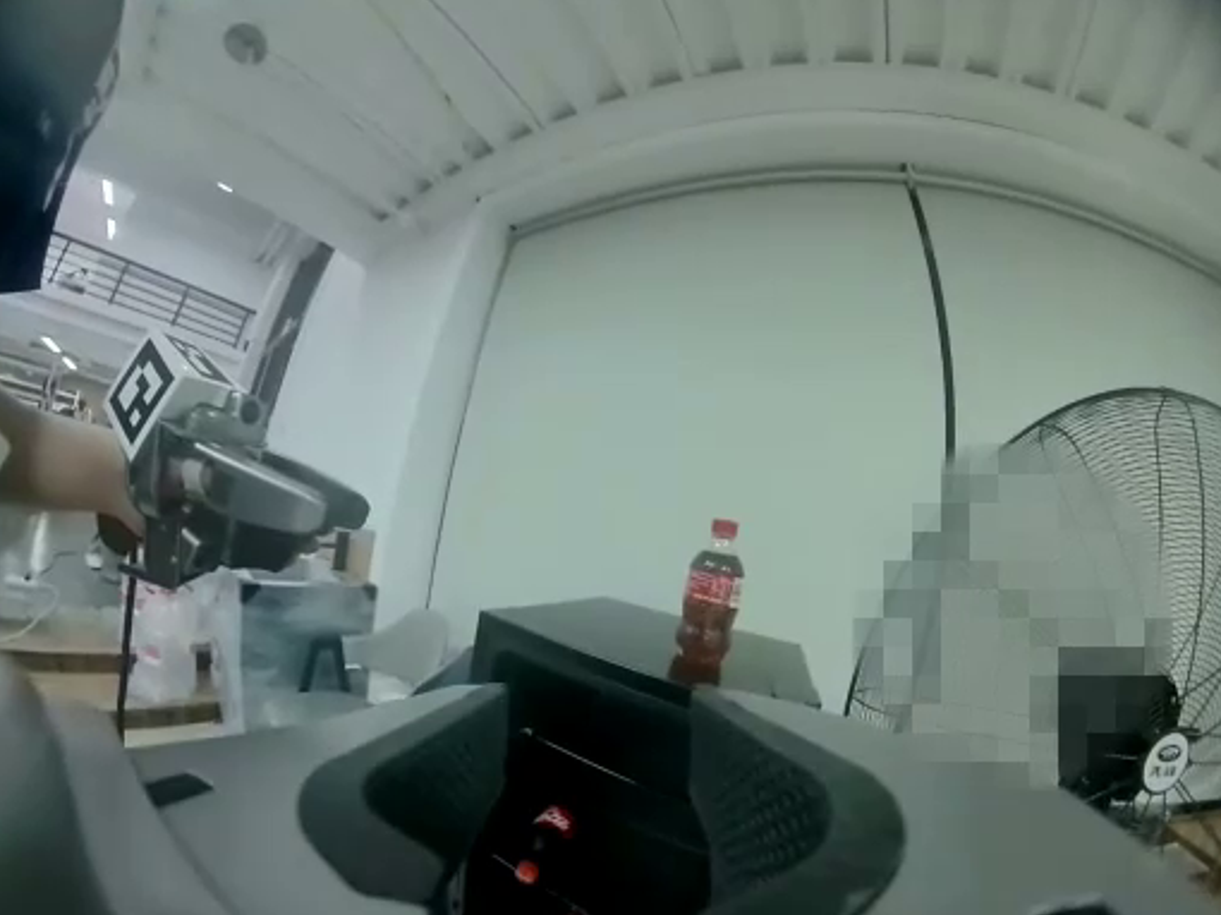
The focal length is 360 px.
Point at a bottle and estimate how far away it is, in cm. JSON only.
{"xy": [709, 602], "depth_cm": 35.9}
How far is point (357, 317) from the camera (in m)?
1.856
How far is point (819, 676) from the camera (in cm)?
79.3
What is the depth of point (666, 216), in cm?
118.0
